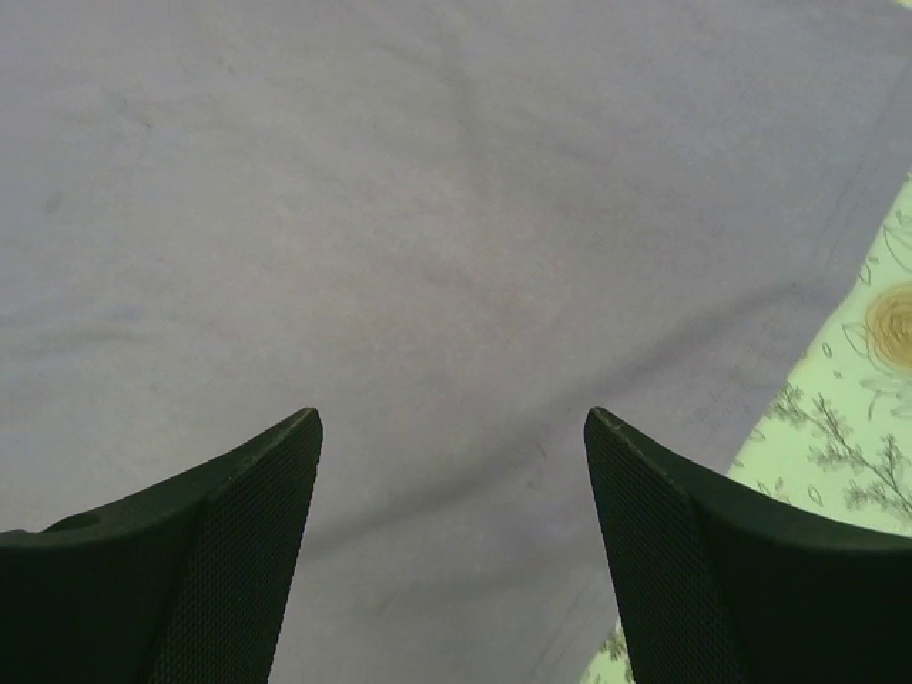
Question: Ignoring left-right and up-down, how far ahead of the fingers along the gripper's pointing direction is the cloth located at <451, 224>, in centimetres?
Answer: 12.0 centimeters

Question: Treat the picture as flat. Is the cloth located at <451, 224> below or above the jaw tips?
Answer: above

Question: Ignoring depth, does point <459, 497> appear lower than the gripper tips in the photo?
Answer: yes

